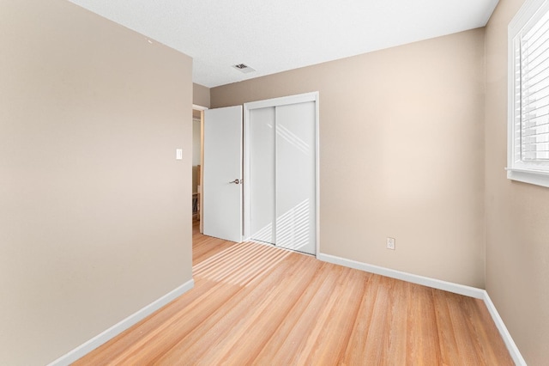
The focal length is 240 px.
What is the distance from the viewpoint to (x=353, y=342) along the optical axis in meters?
1.69

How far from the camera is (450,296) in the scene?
2.23 metres

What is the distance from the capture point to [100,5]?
1722 mm

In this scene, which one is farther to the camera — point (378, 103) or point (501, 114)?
point (378, 103)

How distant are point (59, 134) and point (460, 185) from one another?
10.4 ft

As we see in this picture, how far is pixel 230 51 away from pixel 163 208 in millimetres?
1733

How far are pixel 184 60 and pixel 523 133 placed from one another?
2.76m

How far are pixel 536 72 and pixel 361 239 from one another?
6.41 feet

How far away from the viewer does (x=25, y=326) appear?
138 cm

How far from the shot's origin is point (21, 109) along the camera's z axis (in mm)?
1357

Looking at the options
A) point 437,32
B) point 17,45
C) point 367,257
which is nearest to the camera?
point 17,45

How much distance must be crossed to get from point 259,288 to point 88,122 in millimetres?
2000

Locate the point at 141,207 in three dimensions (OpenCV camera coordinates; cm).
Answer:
(-111, 20, 201)

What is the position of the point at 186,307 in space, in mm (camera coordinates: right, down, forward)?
(-774, 1092, 2129)

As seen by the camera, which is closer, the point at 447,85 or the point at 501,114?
the point at 501,114

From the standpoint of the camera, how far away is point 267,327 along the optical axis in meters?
1.84

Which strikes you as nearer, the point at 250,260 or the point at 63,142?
the point at 63,142

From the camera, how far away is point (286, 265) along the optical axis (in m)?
2.93

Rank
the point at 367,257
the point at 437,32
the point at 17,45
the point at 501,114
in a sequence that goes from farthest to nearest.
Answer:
the point at 367,257
the point at 437,32
the point at 501,114
the point at 17,45

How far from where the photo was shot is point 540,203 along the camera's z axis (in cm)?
128

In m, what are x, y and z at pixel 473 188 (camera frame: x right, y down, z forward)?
(1.81, 0.05, 2.20)

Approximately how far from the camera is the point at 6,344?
51.5 inches

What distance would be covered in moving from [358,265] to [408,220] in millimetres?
762
